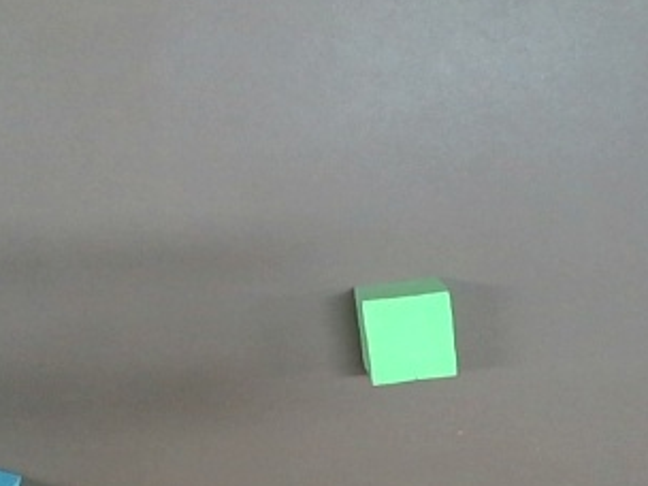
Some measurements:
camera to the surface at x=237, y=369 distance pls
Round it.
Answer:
61 centimetres
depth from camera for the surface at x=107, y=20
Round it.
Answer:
58 centimetres
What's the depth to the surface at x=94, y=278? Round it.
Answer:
60 centimetres
